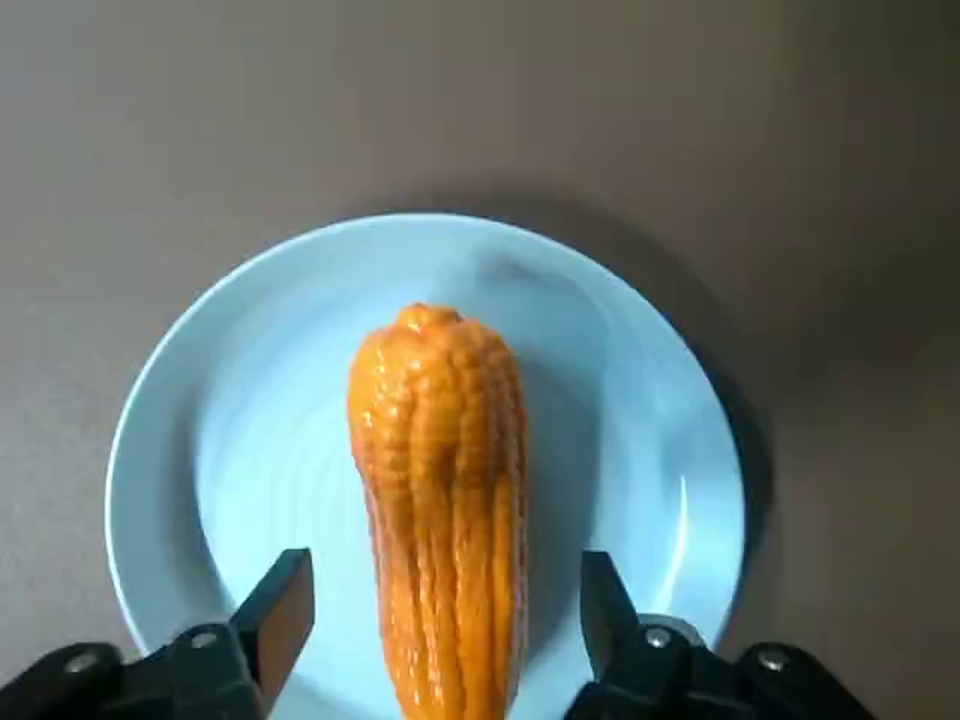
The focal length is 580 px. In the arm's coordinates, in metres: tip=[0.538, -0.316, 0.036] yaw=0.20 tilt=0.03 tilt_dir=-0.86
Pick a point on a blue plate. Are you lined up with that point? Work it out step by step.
Blue plate: pixel (231, 465)
Going straight down, the gripper lands at: (450, 565)
Gap right in the image ≈ -0.068 m
Gap up in the image ≈ 0.020 m
Image right, in the arm's axes = (cos(yaw), sin(yaw)) = (cos(0.20), sin(0.20)) = (0.980, 0.199)
Image up, in the arm's axes = (-sin(yaw), cos(yaw)) = (-0.199, 0.980)
Move = gap right * image right + gap up * image up = -0.068 * (0.980, 0.199) + 0.020 * (-0.199, 0.980) = (-0.071, 0.006) m
Goal = tip + move = (0.538, -0.316) + (-0.071, 0.006) = (0.467, -0.310) m
Length of the move = sqrt((-0.071)^2 + 0.006^2) = 0.071 m
Lined up (within 0.02 m)? 0.071 >= 0.02, so no
